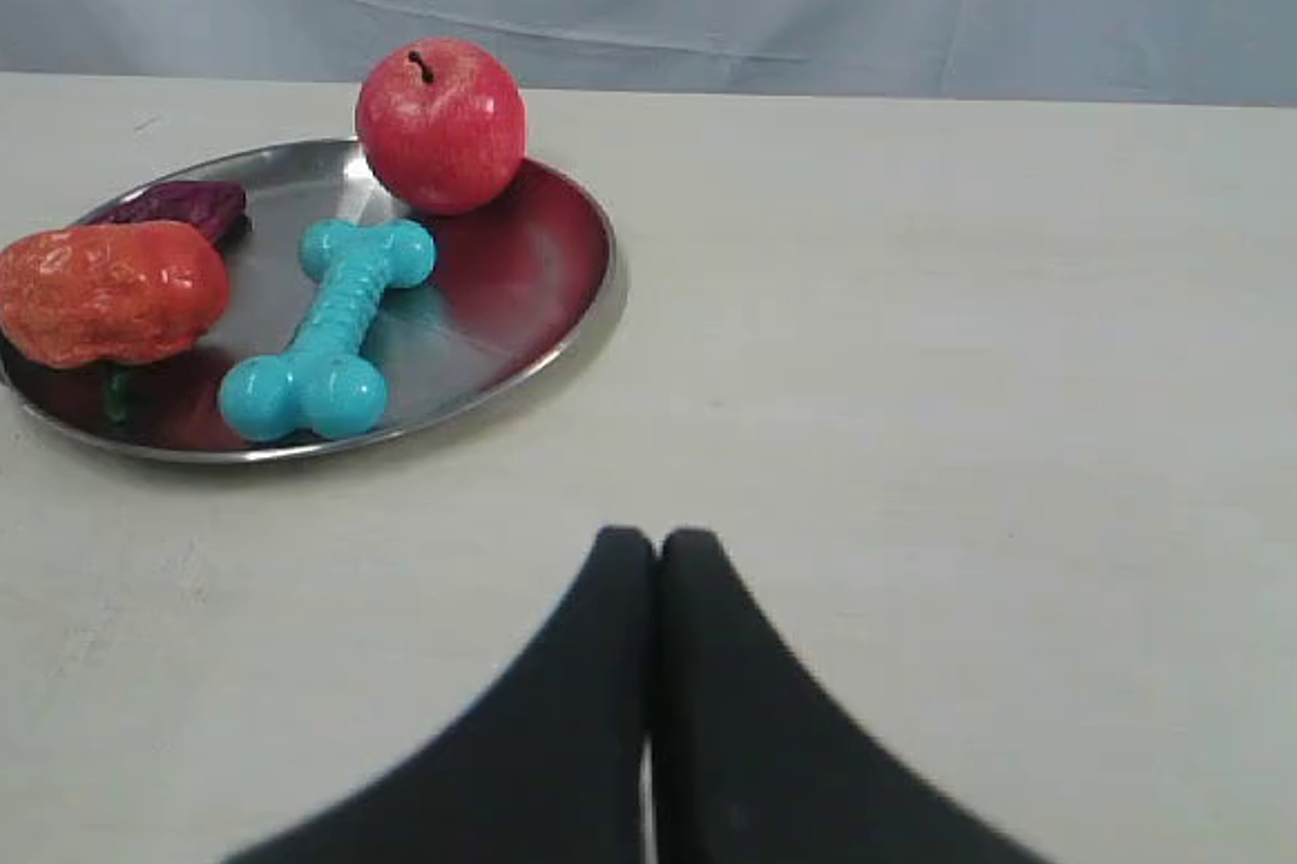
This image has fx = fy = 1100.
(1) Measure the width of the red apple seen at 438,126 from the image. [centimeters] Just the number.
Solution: 8.0
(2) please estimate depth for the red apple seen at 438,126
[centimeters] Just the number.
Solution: 51.3
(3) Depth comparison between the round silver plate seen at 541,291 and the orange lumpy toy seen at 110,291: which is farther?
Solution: round silver plate
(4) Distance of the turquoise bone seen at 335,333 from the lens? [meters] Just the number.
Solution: 0.434
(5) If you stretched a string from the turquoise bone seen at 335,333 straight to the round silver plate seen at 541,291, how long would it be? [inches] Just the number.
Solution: 3.9
